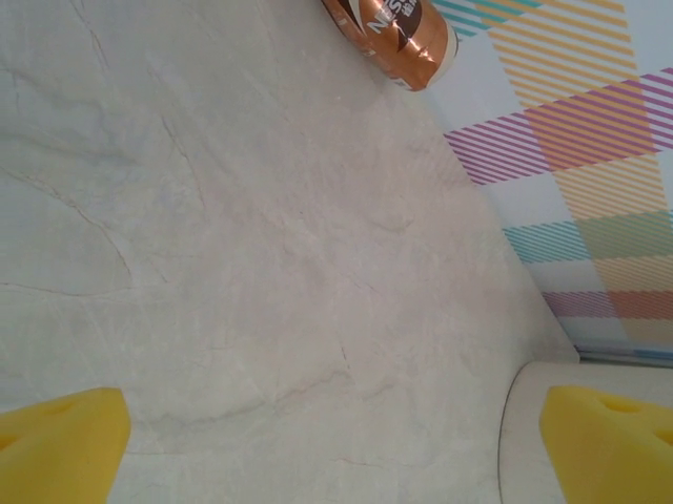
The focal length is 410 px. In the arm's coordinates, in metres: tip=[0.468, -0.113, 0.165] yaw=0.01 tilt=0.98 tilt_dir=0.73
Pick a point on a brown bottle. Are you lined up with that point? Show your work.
Brown bottle: at (391, 36)
Where the gripper would land if it went straight down: (101, 359)
Offset right in the picture ≈ 0.160 m
Offset up in the picture ≈ 0.213 m
Picture right, in the arm's axes = (cos(yaw), sin(yaw)) = (cos(0.01), sin(0.01)) = (1.000, 0.010)
Picture up, in the arm's axes = (-sin(yaw), cos(yaw)) = (-0.010, 1.000)
Move = offset right × picture right + offset up × picture up = 0.160 × (1.000, 0.010) + 0.213 × (-0.010, 1.000) = (0.158, 0.215) m
New position = tip + move = (0.468, -0.113) + (0.158, 0.215) = (0.626, 0.102) m
Length of the move = √(0.158² + 0.215²) = 0.267 m
Lined up (within 0.02 m)? 0.267 ≥ 0.02, so no
